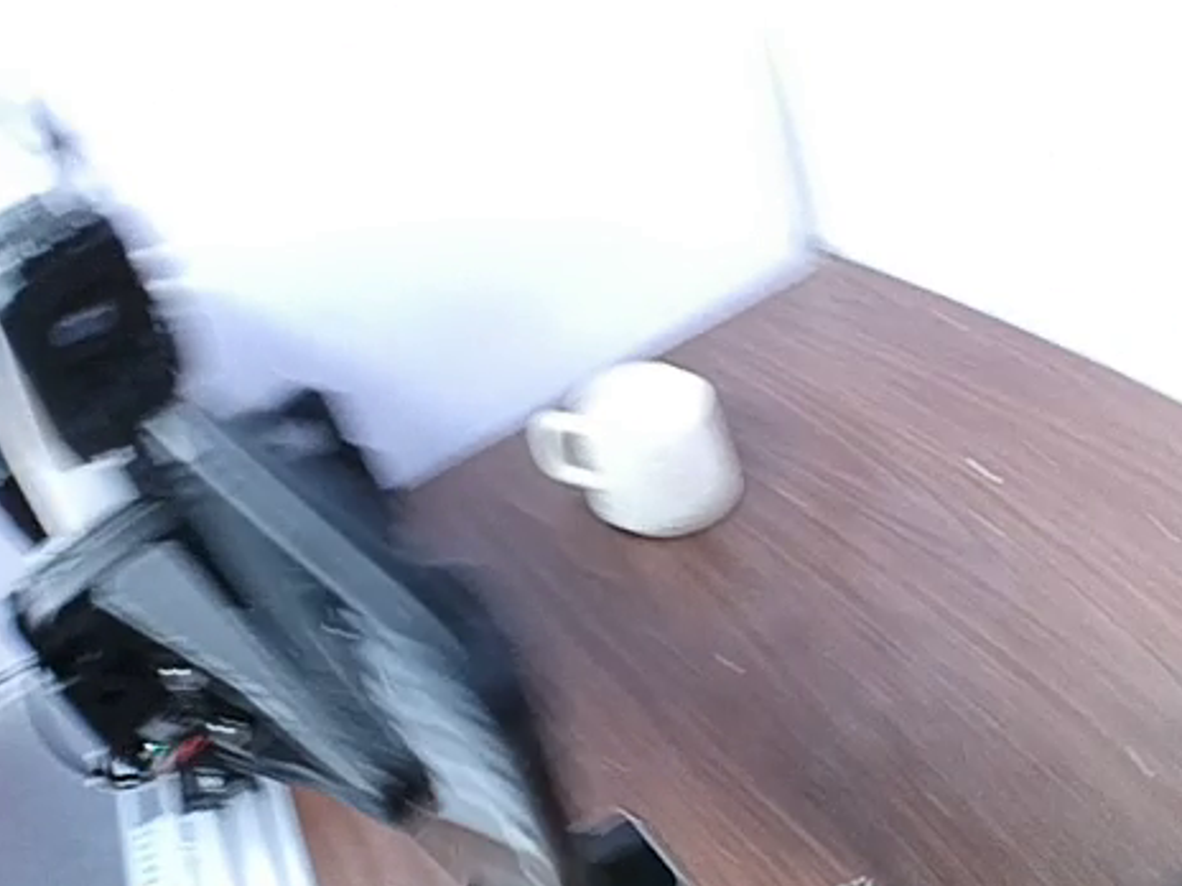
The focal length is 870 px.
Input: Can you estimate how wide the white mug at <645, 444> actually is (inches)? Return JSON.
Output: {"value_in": 4.6}
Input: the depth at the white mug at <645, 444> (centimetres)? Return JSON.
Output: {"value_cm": 57.3}
